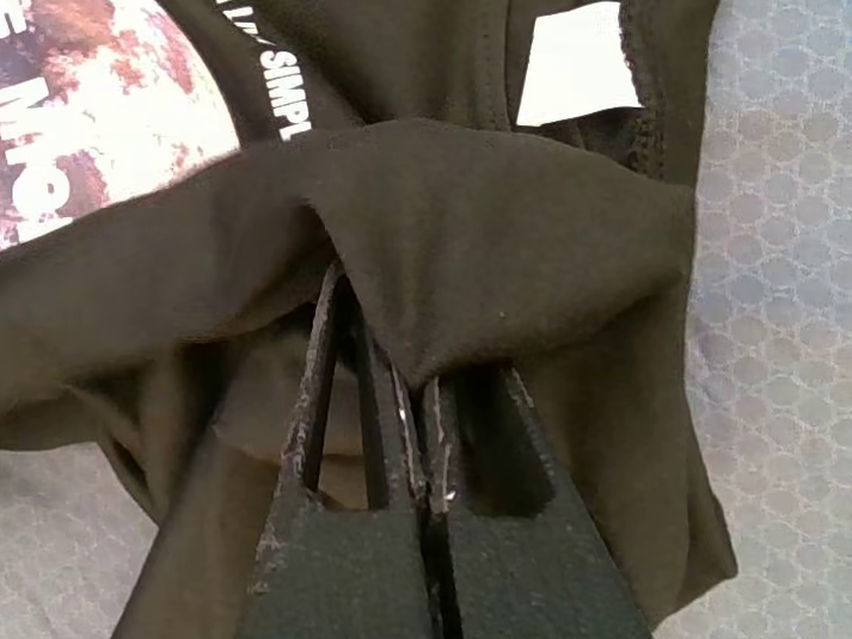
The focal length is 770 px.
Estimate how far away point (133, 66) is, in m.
0.204
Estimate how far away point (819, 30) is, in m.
0.162
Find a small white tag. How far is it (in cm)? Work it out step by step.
Pixel: (578, 81)
Opposite edges: (559, 13), (579, 116)
Apparent size = √((579 - 559)² + (116 - 13)²) = 105 px
Real size ≈ 2.4 cm
Depth = focal length × real size / apparent size = 770 × 2.4 / 105 = 17.6 cm
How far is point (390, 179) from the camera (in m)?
0.124
